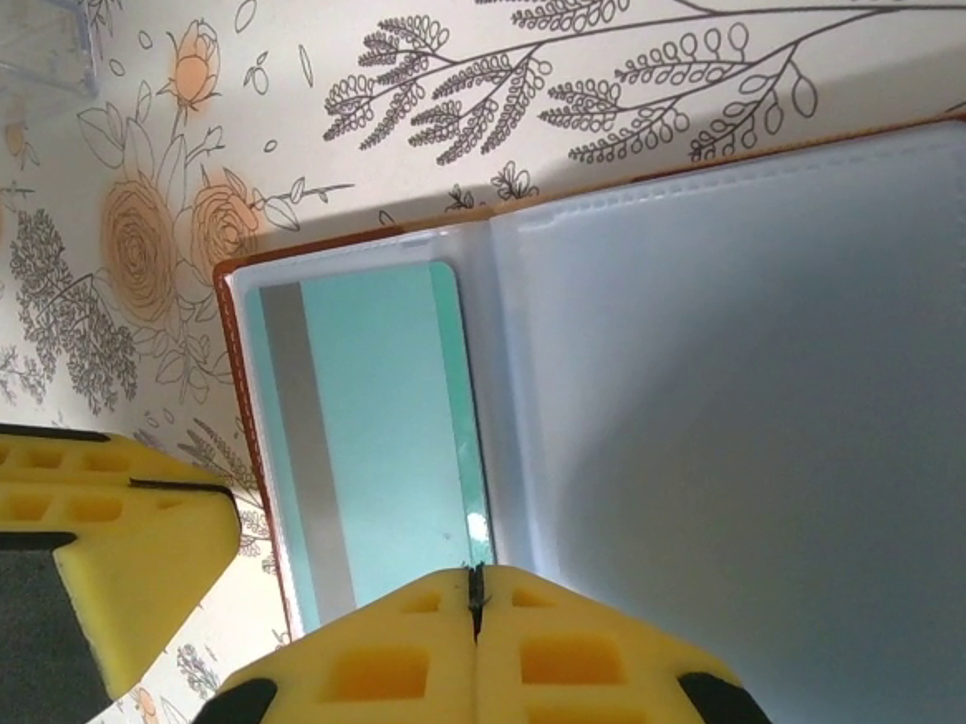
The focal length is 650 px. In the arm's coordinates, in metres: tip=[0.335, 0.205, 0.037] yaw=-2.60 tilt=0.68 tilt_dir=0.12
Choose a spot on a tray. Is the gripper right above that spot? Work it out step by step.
Tray: at (15, 24)
Spot straight below the gripper: (539, 551)
Offset right in the image ≈ -0.181 m
Offset up in the image ≈ 0.117 m
Image right, in the arm's axes = (cos(yaw), sin(yaw)) = (cos(-2.60), sin(-2.60)) = (-0.857, -0.516)
Image up, in the arm's axes = (-sin(yaw), cos(yaw)) = (0.516, -0.857)
Move = offset right × image right + offset up × image up = -0.181 × (-0.857, -0.516) + 0.117 × (0.516, -0.857) = (0.215, -0.007) m
New position = tip + move = (0.335, 0.205) + (0.215, -0.007) = (0.550, 0.198) m
Distance to move = √(0.215² + (-0.007)²) = 0.215 m
Lined up (within 0.02 m)? 0.215 ≥ 0.02, so no
